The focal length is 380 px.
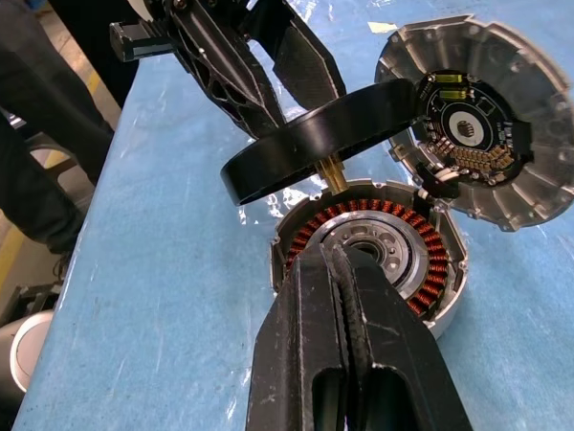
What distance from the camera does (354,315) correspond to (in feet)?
0.227

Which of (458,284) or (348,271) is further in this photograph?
(458,284)

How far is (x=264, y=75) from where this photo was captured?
137 millimetres

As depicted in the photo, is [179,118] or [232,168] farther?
[179,118]

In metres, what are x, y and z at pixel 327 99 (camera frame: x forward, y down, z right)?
(0.155, -0.047, 0.017)

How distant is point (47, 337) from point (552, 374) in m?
0.273

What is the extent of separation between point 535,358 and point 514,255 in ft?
0.175

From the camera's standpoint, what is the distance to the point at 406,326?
6.6 cm

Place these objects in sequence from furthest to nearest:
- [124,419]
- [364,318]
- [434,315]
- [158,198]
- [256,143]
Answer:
[158,198]
[124,419]
[434,315]
[256,143]
[364,318]

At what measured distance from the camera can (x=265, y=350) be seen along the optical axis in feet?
0.213

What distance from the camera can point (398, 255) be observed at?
170 millimetres

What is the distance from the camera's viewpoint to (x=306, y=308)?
6.9 cm

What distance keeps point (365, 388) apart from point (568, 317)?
158mm

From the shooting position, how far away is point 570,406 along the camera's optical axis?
14.8 centimetres

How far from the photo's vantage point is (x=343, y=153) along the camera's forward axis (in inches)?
5.62

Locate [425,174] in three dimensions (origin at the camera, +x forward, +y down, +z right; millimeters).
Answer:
(174, -18, 64)

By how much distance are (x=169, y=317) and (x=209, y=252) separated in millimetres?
47

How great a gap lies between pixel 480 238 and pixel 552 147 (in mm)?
99

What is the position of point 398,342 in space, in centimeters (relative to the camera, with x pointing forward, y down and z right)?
(6.3, 2.1, 1.9)

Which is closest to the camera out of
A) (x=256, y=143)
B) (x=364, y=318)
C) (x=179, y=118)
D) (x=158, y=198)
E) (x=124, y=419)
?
(x=364, y=318)

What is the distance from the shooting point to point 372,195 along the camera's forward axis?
19.6 cm

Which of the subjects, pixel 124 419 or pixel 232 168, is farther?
pixel 124 419

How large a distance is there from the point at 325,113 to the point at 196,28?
0.068 metres
